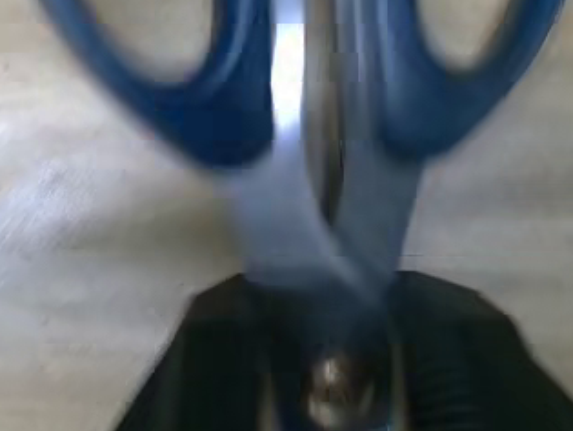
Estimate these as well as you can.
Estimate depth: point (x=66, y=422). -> 10.5 centimetres
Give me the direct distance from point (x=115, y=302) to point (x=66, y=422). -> 2.0 centimetres
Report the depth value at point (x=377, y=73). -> 9.0 centimetres
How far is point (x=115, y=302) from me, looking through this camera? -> 10.4 centimetres
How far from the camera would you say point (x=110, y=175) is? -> 10.2 centimetres
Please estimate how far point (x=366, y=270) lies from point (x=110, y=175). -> 3.9 centimetres
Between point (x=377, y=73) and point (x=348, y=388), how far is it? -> 4.0 centimetres
